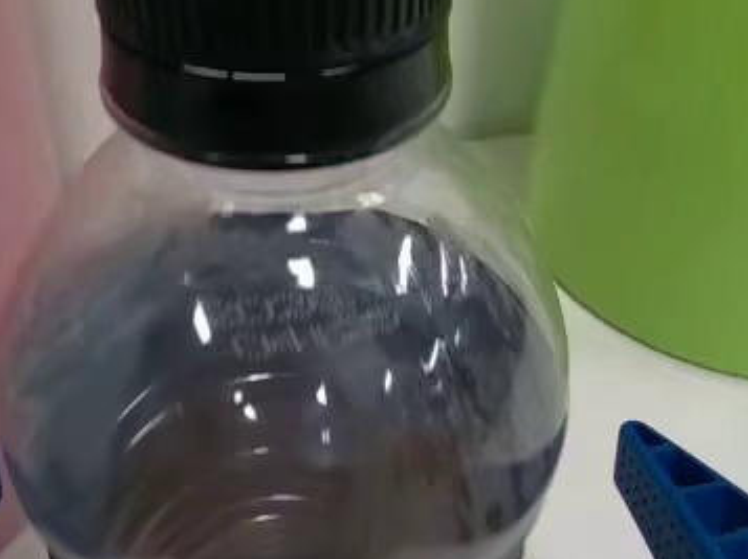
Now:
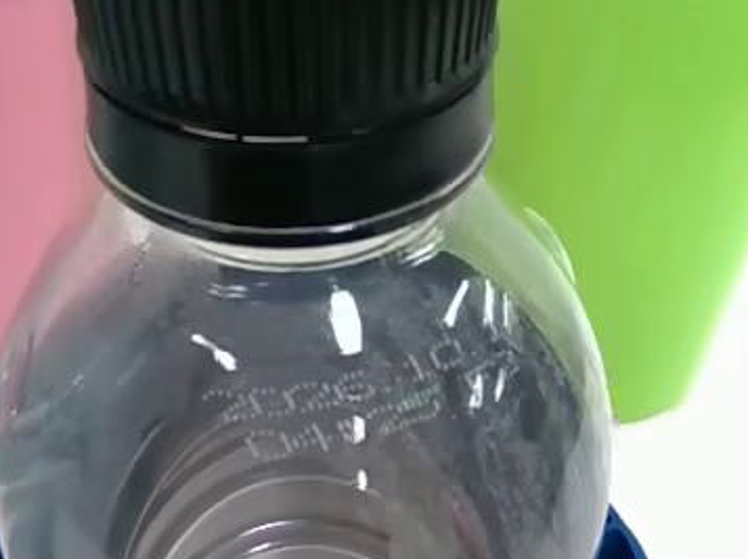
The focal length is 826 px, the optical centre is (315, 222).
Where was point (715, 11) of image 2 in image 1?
out of view
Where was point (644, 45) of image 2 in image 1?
out of view
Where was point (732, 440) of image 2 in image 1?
out of view
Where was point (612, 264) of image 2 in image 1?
out of view
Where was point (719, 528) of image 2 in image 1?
out of view
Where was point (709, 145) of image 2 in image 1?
out of view
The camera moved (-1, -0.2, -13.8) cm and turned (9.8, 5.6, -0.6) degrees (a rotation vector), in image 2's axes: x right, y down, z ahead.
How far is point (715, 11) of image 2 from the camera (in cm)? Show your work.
In image 1: out of view, so can't triangulate
Estimated depth ≈ 28.6 cm
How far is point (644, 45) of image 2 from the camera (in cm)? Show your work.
In image 1: out of view, so can't triangulate
Estimated depth ≈ 29.9 cm
